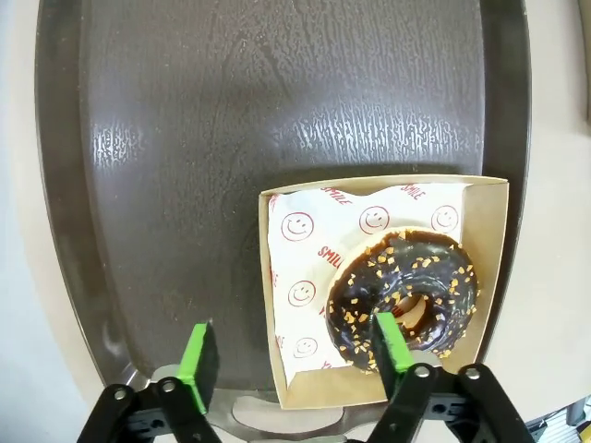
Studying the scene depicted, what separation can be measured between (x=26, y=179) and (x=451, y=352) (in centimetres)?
32.4

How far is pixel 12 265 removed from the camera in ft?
0.689

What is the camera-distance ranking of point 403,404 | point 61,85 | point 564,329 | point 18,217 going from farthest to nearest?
point 564,329
point 18,217
point 61,85
point 403,404

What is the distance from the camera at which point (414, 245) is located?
167mm

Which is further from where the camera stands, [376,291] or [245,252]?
[245,252]

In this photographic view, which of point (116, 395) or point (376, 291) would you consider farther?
point (376, 291)

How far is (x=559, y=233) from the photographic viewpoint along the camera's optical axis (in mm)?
199

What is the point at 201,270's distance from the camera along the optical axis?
0.204 meters

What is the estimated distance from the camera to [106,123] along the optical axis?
0.174 meters

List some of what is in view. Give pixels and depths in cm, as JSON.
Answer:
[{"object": "chocolate-glazed donut", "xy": [402, 300], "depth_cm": 17.5}, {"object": "paper-lined cardboard box", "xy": [277, 199], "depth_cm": 15.8}]

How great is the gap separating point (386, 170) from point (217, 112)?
0.100 meters

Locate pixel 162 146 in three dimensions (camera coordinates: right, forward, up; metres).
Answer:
(-0.077, 0.180, 0.046)

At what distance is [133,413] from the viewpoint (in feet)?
0.273

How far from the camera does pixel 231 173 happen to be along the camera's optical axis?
0.607 ft

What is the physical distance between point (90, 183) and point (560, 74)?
12.97 inches

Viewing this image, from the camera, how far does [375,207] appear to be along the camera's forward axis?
0.177 m

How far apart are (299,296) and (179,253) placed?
0.264ft

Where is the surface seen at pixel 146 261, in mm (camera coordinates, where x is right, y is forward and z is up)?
(-97, 203, -23)
